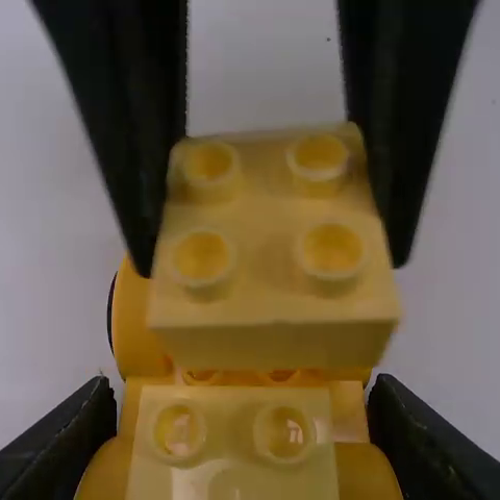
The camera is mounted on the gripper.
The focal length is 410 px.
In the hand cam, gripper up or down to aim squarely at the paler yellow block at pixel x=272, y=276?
up
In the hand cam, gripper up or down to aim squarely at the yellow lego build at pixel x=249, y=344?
up
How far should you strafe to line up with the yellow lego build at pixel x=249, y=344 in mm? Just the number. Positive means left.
-2
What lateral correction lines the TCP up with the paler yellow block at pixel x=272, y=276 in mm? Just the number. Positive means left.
-5
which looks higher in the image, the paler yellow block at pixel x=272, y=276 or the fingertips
the paler yellow block at pixel x=272, y=276
